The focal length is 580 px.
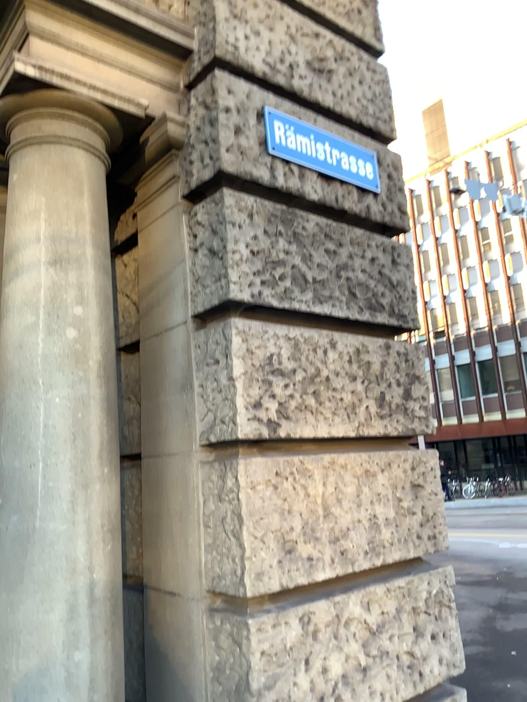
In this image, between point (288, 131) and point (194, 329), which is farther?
point (288, 131)

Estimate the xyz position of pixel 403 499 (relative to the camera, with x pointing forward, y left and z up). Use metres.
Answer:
(2.49, -0.60, -0.67)

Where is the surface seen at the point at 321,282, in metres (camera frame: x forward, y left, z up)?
(2.43, -0.25, 0.26)

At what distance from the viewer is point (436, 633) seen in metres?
2.44

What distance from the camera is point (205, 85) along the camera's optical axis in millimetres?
2371

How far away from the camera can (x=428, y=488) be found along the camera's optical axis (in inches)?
103

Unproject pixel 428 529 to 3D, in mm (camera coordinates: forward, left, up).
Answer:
(2564, -731, -819)

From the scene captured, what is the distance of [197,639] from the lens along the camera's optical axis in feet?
6.74

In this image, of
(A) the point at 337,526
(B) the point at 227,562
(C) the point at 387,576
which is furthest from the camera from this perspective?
(C) the point at 387,576

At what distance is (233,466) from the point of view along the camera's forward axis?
6.61 feet

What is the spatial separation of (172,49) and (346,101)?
2.81ft

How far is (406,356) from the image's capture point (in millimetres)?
2695

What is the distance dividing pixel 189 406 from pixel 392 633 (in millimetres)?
1196

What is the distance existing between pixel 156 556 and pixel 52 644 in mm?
628

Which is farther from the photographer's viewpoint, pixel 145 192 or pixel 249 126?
pixel 145 192

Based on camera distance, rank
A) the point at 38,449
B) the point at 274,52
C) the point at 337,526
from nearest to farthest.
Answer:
the point at 38,449 < the point at 337,526 < the point at 274,52

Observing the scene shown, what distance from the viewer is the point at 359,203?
2693mm

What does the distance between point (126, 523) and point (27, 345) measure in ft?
3.17

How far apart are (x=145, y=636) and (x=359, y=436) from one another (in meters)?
1.22

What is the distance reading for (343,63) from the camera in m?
2.85

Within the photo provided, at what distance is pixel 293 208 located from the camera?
2436mm

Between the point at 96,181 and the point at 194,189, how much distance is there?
387 millimetres

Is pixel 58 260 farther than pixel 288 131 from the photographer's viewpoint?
No
